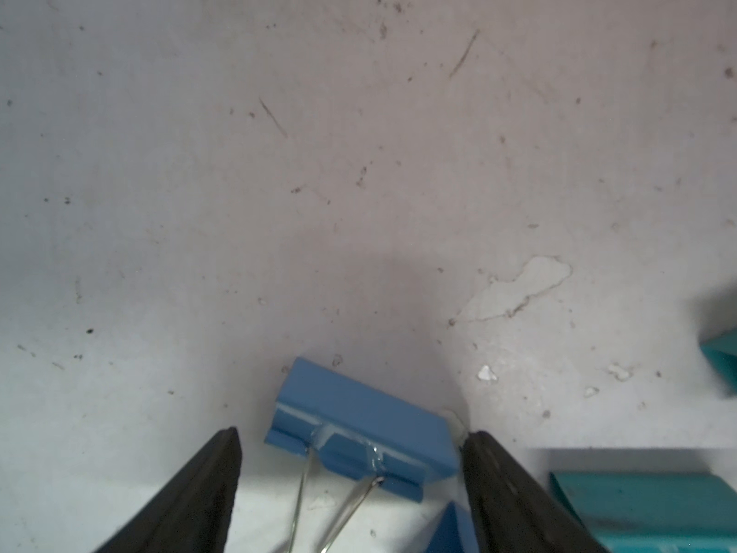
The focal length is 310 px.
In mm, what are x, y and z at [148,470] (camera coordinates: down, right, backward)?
(63, -76, -105)

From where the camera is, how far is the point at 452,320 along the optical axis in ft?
0.313

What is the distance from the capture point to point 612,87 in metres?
0.085

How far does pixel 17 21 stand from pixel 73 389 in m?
0.106

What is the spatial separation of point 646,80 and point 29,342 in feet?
0.655

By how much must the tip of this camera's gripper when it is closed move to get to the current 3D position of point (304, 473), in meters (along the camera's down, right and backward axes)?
(0.012, -0.018, -0.007)

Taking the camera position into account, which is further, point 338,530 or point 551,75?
point 338,530

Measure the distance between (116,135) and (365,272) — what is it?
0.084m

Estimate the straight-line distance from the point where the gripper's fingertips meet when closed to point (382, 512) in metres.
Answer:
0.028

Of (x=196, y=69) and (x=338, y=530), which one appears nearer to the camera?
(x=196, y=69)

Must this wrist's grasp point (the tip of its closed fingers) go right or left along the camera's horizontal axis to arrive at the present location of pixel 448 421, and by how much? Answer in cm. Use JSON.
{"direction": "right", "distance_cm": 2.9}

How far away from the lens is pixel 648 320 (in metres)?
0.094

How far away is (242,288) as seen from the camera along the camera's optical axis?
0.095m

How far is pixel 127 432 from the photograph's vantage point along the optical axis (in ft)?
0.338

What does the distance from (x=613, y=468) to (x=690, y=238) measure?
0.069m

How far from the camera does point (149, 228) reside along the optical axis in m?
0.093

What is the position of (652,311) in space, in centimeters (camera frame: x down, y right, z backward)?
(0.9, 8.3, -9.4)

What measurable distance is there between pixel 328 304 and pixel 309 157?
4.1 cm

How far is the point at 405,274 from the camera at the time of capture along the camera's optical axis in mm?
94

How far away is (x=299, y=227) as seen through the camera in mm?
92

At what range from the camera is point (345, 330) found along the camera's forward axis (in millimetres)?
97

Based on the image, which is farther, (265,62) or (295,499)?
(295,499)

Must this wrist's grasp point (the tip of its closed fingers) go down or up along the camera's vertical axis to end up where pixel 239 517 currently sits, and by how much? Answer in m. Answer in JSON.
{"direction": "down", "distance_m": 0.029}

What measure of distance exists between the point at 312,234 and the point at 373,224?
18 millimetres

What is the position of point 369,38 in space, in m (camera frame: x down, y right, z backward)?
(-0.061, 0.000, -0.084)
